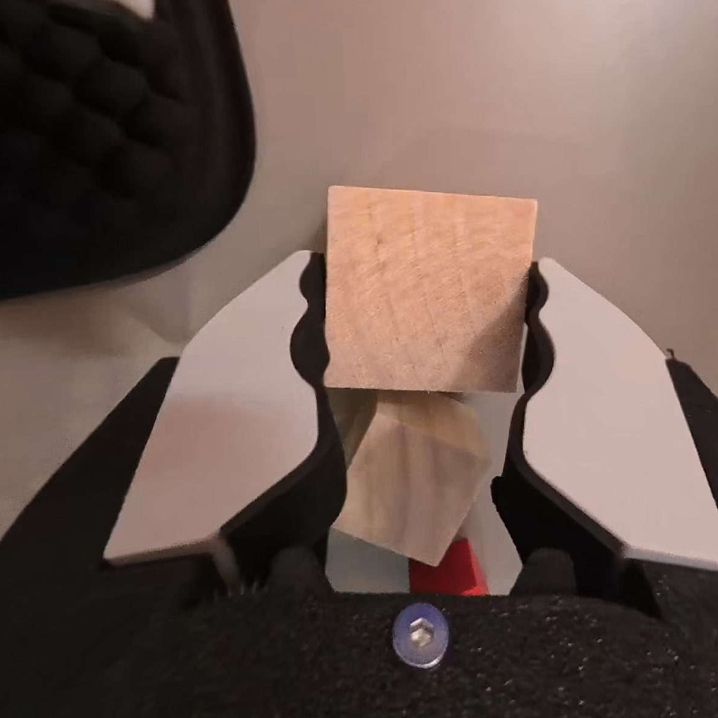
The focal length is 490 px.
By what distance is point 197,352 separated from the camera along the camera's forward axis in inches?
3.82

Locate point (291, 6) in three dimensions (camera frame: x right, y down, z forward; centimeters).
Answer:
(-2.1, -11.1, 14.4)

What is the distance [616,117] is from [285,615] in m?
0.169

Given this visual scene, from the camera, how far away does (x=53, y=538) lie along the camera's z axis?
7.1cm

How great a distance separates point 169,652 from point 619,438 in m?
0.063

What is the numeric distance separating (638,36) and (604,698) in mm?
178

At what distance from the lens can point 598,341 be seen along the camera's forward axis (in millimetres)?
90

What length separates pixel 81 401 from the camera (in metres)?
0.192

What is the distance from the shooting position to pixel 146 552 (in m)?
0.068

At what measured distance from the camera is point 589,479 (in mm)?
68

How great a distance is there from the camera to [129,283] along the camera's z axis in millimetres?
177

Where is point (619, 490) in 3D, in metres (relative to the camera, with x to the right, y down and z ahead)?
(0.037, 0.018, 0.067)

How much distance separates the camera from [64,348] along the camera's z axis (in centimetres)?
18.6

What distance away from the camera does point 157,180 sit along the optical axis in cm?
14.8

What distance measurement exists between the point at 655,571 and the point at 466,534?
0.147 m

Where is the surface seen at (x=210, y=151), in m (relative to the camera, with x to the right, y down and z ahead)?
(-0.043, -0.063, 0.145)
